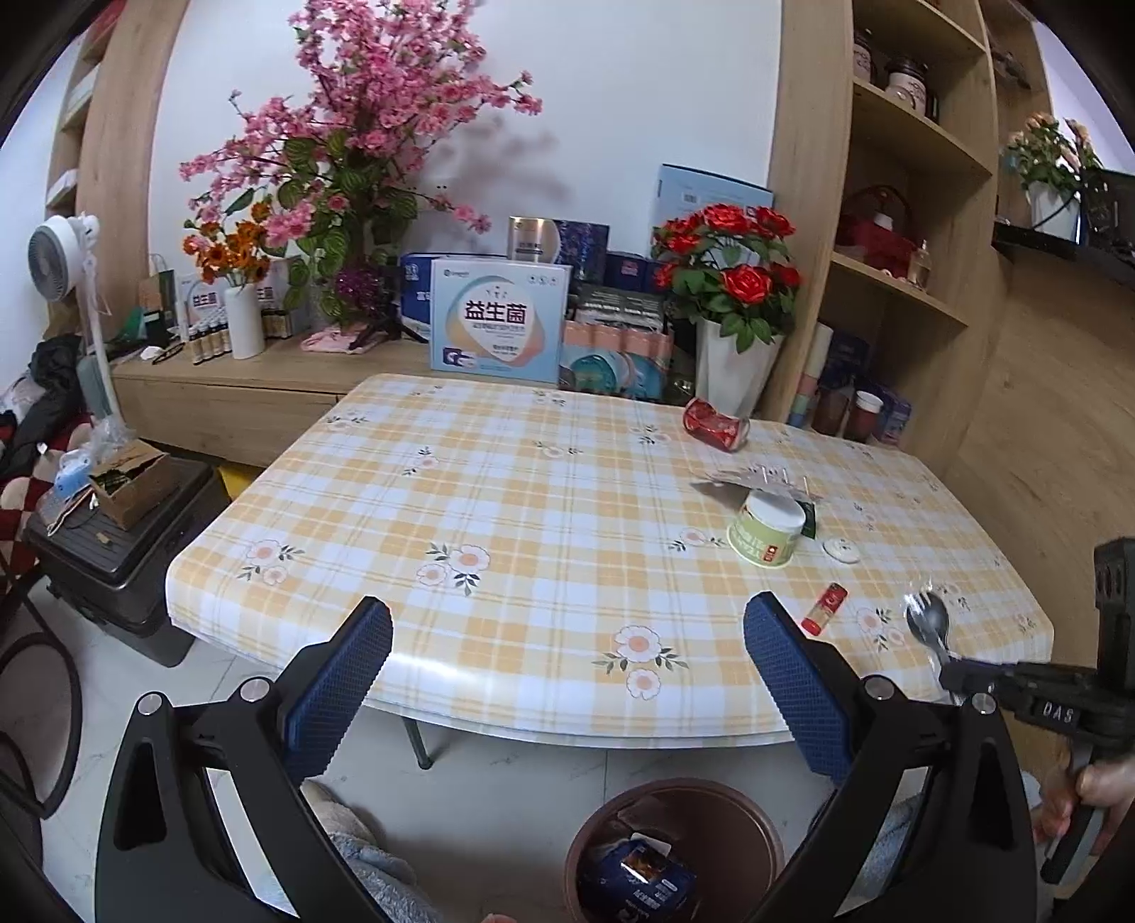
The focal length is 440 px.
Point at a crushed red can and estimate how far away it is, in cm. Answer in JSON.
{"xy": [727, 434], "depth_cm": 62.1}
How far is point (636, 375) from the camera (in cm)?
77.2
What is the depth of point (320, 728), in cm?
6.5
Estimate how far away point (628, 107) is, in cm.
77.6
